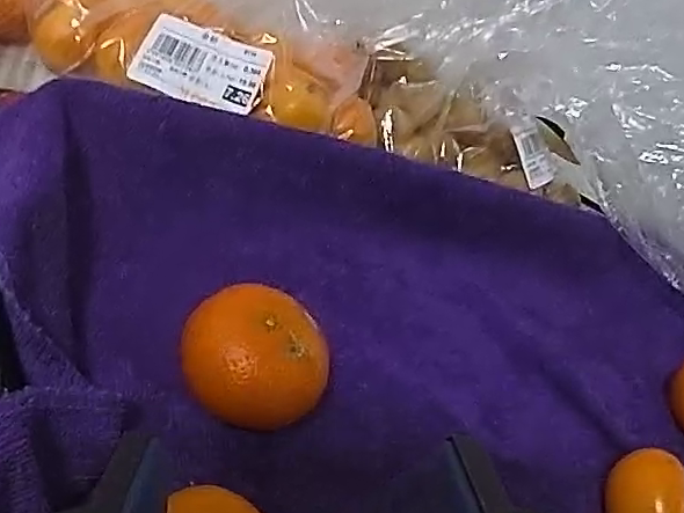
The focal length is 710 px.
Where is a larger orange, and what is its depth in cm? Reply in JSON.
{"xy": [255, 354], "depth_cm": 18.4}
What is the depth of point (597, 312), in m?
0.32
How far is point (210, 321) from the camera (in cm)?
18.8
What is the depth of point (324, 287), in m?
0.26
